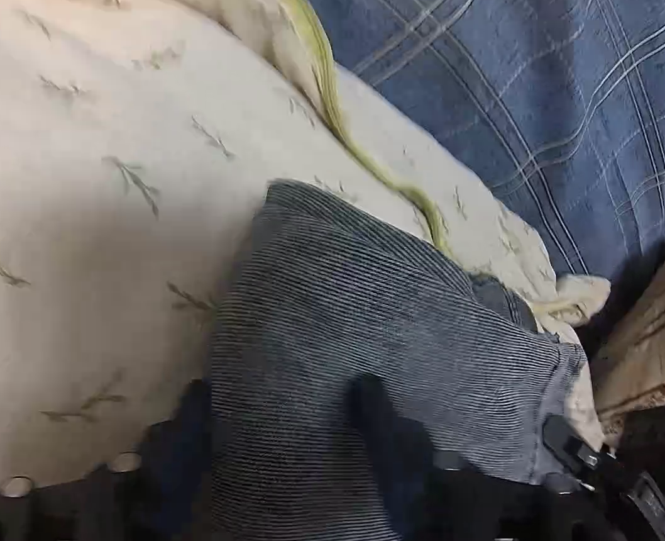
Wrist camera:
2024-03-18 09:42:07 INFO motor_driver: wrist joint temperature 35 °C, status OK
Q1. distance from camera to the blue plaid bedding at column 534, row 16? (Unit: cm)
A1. 18.7 centimetres

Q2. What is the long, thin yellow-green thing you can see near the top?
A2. It looks like a strip of fabric edging along the pale cloth.

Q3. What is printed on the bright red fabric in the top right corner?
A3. That fabric is blue, with pale crossing lines.

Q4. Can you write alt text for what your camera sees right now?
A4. A dark, finely striped piece of fabric lies on patterned bedding, with black gripper parts at the bottom of the view.

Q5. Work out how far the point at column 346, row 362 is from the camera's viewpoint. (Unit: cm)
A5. 12.1 centimetres

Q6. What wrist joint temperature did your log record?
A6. 35 °C

